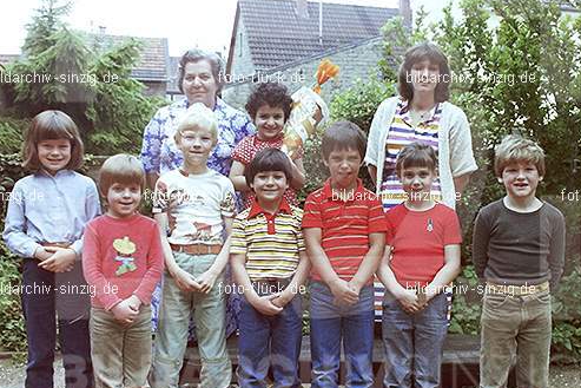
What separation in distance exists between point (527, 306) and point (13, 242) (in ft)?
8.75

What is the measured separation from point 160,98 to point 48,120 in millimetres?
10258

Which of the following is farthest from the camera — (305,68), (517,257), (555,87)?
(305,68)

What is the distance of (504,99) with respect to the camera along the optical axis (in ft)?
18.9

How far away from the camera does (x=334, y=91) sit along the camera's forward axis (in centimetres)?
1034

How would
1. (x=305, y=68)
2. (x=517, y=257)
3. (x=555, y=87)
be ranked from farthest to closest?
(x=305, y=68)
(x=555, y=87)
(x=517, y=257)

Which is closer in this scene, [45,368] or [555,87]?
[45,368]

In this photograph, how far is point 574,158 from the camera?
5689 mm

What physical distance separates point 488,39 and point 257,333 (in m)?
3.70

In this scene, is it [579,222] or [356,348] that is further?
[579,222]

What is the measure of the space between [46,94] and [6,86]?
0.83m

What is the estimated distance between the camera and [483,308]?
12.0 ft

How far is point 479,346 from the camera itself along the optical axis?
13.7 feet

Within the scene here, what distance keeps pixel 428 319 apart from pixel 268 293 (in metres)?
0.85

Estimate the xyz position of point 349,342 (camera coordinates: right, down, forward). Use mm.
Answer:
(313, 788, 3710)

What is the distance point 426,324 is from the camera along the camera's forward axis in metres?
3.61

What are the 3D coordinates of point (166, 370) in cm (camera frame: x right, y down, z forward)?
(-67, 96, 384)

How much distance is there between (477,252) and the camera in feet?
12.1

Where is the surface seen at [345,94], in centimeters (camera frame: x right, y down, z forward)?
(57, -102, 725)

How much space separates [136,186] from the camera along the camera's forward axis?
3747mm

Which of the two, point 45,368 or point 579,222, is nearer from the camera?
point 45,368

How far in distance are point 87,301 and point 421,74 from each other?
7.23 ft

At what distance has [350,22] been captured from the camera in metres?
31.5
